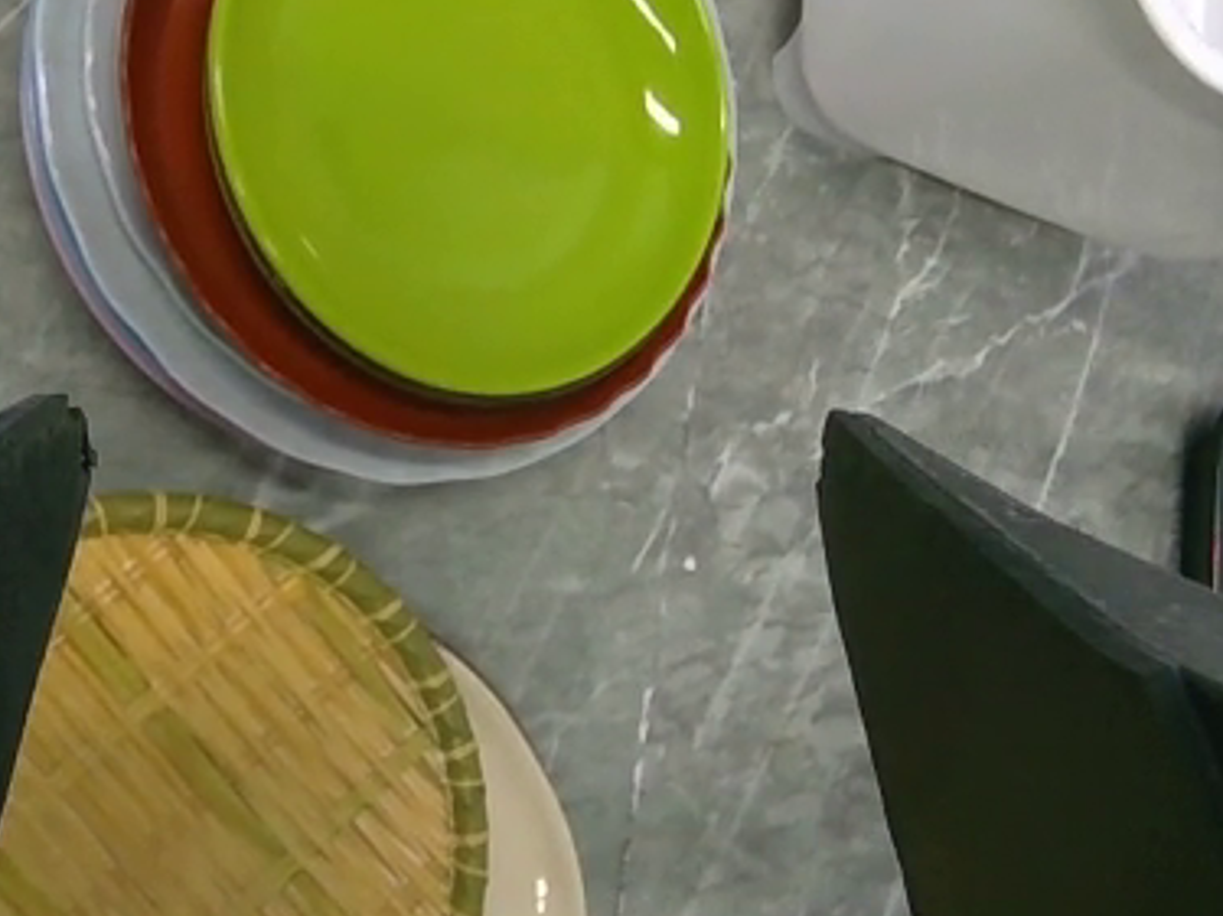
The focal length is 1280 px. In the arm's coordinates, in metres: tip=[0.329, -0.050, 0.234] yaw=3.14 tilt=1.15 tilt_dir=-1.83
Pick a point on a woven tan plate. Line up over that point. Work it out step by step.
Woven tan plate: at (239, 829)
Spot straight below the gripper: (66, 491)
Error right in the picture ≈ 0.040 m
Error up in the picture ≈ -0.082 m
Picture right, in the arm's axes = (cos(yaw), sin(yaw)) = (cos(3.14), sin(3.14)) = (-1.000, 0.002)
Picture up, in the arm's axes = (-sin(yaw), cos(yaw)) = (-0.002, -1.000)
Move = error right × picture right + error up × picture up = 0.040 × (-1.000, 0.002) + (-0.082) × (-0.002, -1.000) = (-0.040, 0.082) m
Target = tip + move = (0.329, -0.050) + (-0.040, 0.082) = (0.289, 0.032) m
Length of the move = √((-0.040)² + 0.082²) = 0.091 m
Already lined up (within 0.02 m)? 0.091 ≥ 0.02, so no
